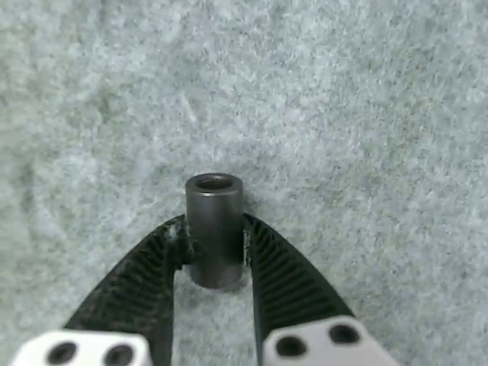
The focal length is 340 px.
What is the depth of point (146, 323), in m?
0.080
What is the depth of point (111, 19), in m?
0.113
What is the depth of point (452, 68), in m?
0.139
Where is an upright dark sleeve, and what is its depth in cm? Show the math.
Location: (214, 229)
Edge pixels: (214, 173), (217, 288)
Span in the image = sqrt((217 - 214)^2 + (288 - 173)^2) = 115 px
Real span ≈ 3.9 cm
Depth = focal length * real span / span in the image = 340 * 3.9 / 115 = 11.5 cm
